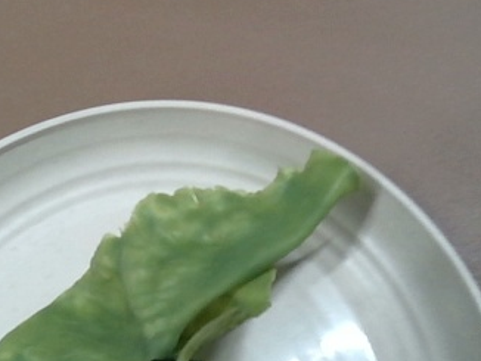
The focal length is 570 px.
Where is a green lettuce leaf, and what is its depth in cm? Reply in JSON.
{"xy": [165, 286], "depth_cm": 17.0}
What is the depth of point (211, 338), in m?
0.17
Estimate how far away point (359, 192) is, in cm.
19.4
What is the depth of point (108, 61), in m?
0.25
